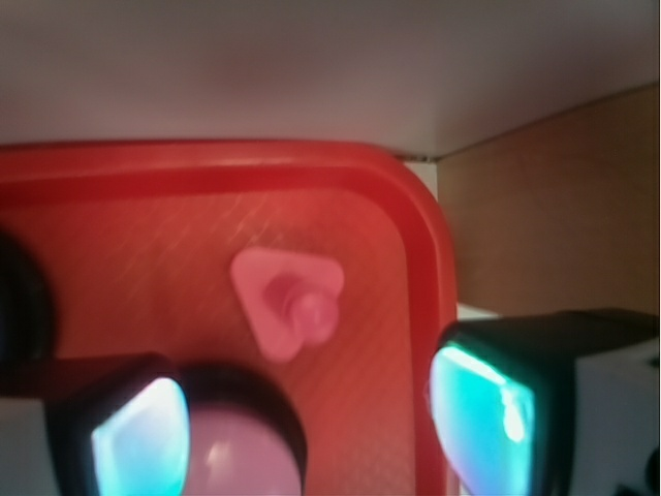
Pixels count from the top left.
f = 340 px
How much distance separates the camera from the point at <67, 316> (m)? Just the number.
0.129
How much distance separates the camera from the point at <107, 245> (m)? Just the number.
0.132
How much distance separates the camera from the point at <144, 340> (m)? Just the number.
0.135
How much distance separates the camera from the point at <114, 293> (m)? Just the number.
0.133
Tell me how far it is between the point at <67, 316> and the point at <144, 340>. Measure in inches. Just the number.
1.2
